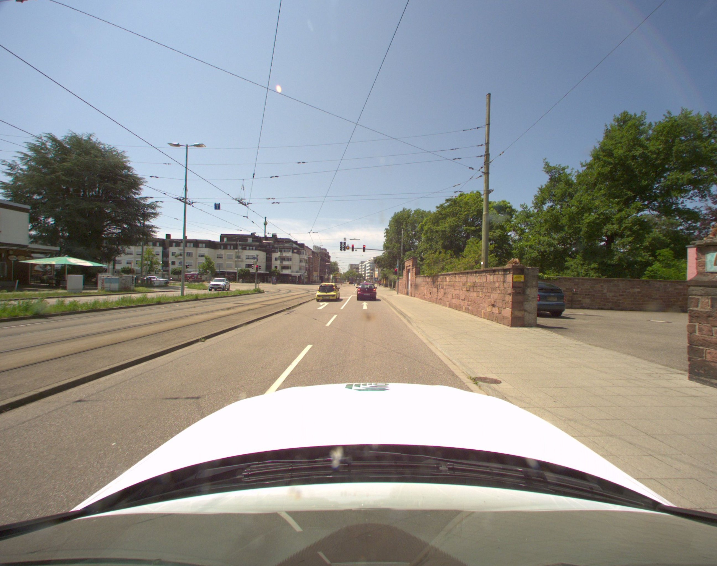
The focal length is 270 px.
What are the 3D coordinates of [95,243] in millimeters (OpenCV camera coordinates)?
(-34256, -4817, 34315)

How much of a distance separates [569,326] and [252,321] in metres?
11.2

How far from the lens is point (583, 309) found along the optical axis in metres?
15.7

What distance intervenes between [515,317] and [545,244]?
2258 centimetres

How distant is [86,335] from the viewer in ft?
23.1

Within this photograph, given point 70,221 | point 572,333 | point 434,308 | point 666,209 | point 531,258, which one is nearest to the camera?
point 572,333

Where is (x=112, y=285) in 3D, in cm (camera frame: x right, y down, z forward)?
(-2249, 32, 2403)

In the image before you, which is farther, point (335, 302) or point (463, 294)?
point (335, 302)

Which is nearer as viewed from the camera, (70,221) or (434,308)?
(434,308)

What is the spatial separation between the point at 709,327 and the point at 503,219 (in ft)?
96.6

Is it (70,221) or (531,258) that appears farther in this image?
(70,221)

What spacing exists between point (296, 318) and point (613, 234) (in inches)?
1186

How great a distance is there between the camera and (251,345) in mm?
6619

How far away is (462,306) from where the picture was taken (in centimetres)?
1280

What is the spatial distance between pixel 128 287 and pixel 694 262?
34969 millimetres

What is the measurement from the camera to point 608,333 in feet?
25.4

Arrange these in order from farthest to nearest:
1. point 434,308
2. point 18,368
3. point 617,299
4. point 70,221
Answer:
point 70,221, point 617,299, point 434,308, point 18,368

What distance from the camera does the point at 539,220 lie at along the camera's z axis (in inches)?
1150

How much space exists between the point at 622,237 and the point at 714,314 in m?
25.0

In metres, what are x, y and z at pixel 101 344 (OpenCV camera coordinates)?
(-6.01, 1.44, 6.16)

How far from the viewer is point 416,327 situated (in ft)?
29.1

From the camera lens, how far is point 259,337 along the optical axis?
24.5 feet

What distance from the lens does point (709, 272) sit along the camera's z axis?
390cm
